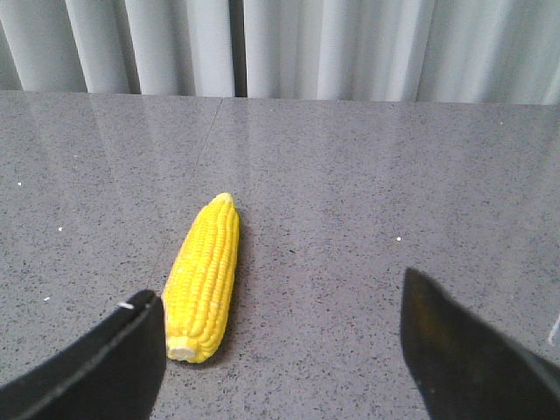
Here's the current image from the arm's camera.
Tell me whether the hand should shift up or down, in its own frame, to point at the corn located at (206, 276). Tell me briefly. The gripper should go down.
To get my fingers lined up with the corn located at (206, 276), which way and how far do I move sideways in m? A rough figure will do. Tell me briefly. Probably 0.06 m left.
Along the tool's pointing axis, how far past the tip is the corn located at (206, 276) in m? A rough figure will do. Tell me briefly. 0.18 m forward.
